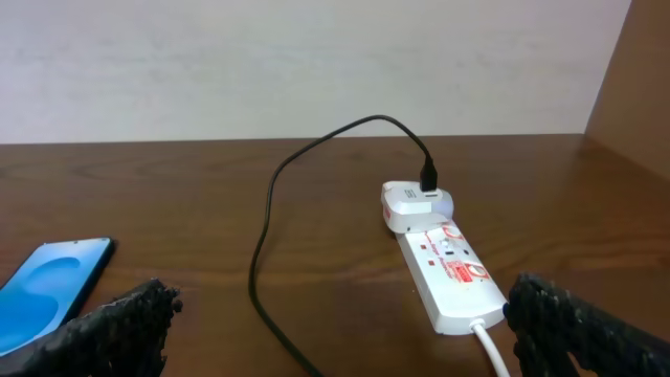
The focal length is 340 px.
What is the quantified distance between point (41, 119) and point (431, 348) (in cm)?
66.8

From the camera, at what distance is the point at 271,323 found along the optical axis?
0.284 meters

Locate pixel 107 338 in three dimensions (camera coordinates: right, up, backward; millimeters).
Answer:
(-48, -32, -71)

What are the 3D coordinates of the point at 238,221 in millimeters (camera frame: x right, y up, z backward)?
(-111, -40, -402)

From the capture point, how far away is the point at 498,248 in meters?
0.369

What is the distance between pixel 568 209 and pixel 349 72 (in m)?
0.374

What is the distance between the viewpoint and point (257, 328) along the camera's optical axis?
27.9 centimetres

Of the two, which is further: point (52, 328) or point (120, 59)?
point (120, 59)

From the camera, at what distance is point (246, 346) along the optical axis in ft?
0.873

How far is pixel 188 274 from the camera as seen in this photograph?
0.327 metres

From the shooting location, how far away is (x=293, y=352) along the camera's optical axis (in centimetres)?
26.1

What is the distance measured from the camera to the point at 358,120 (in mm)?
599

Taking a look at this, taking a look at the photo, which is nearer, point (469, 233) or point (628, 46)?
point (469, 233)

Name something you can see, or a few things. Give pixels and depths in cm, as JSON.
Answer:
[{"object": "phone", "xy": [52, 288], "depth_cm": 29.8}, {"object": "strip", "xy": [450, 274], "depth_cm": 30.3}]

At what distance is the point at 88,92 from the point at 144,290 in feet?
1.941

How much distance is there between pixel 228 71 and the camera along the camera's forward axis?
0.540m

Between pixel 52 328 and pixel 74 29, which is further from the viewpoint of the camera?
pixel 74 29

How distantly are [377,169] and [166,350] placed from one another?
0.359m
